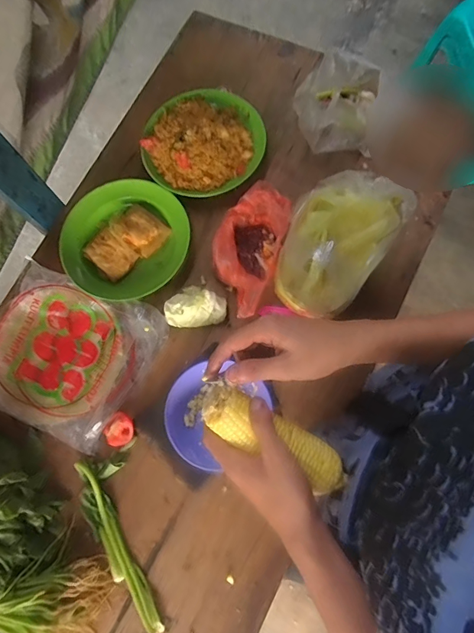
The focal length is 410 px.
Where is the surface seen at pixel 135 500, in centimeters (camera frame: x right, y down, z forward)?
(-15.1, 27.2, 61.4)

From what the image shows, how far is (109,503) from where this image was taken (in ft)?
2.006

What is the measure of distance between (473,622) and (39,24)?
3.760 feet

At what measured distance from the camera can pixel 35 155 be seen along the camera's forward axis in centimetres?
97.2

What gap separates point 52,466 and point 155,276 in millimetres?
341

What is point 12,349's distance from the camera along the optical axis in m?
0.691

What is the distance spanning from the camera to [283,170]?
777 mm

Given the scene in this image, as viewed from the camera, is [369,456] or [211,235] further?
[211,235]

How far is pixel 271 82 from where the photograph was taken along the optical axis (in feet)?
2.847

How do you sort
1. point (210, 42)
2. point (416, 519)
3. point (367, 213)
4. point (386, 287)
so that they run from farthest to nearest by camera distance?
point (210, 42) → point (386, 287) → point (367, 213) → point (416, 519)

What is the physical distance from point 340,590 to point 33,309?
61.2cm

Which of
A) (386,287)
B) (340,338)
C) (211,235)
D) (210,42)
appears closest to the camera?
(340,338)

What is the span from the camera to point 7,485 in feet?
1.888

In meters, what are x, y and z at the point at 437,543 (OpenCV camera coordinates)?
(0.112, 0.127, 0.232)

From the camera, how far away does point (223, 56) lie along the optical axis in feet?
2.962

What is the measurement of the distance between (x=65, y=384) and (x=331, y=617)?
0.508m

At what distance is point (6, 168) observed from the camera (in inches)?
24.27

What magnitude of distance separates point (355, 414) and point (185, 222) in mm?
423

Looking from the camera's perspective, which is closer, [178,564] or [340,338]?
[340,338]

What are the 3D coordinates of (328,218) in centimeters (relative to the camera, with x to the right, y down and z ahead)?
(12.7, -13.6, 57.7)

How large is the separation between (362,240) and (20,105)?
74.9 centimetres

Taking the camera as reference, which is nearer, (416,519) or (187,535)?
(416,519)

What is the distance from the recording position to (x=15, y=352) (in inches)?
27.13
